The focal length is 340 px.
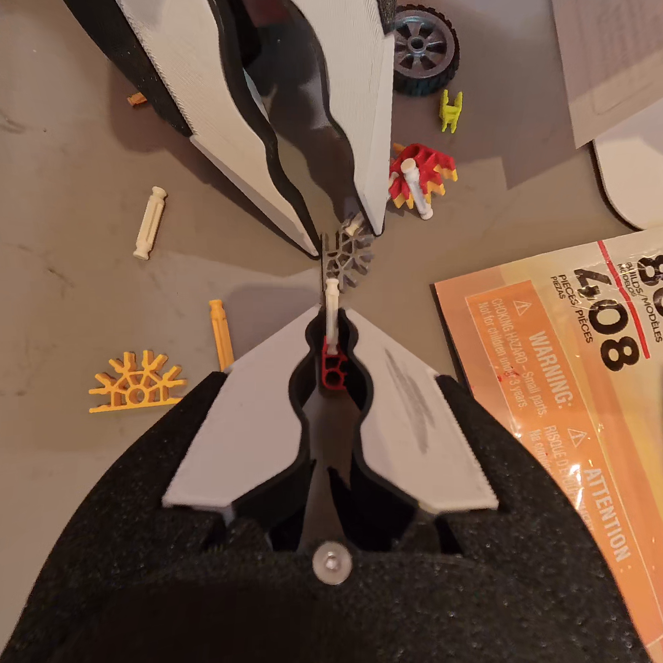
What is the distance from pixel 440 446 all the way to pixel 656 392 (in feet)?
0.467

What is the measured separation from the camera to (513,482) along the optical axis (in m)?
0.066

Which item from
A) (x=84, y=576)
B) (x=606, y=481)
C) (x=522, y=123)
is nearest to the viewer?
(x=84, y=576)

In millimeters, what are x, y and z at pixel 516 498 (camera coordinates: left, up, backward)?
(-35, -32, -63)

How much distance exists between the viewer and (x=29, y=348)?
0.147m

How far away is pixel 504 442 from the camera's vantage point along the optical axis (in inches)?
2.93

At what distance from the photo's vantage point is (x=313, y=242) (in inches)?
5.87

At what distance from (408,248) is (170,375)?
12.2cm

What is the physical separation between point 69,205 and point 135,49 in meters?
0.084

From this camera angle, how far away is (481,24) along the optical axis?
188mm

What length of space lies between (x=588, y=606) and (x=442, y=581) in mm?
22

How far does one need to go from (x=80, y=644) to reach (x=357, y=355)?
8.0 centimetres

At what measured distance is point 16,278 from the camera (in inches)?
5.99

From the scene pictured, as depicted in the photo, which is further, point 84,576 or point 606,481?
point 606,481

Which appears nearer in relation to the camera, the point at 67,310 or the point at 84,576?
the point at 84,576

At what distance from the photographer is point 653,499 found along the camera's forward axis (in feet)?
0.447

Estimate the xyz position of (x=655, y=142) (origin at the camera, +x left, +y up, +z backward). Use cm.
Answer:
(-16.7, 9.7, -17.7)

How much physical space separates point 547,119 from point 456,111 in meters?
0.052

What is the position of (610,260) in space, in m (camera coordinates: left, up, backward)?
(-0.133, 0.033, -0.161)

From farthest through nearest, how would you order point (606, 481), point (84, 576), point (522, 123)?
point (522, 123), point (606, 481), point (84, 576)

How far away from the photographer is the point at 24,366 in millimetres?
146

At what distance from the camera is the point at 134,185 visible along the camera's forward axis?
162 millimetres
